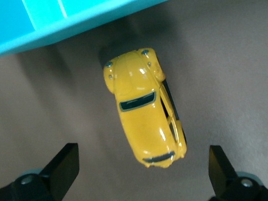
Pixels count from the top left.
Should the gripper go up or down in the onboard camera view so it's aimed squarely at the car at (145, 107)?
Up.
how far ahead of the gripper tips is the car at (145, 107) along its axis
~0.8 cm.
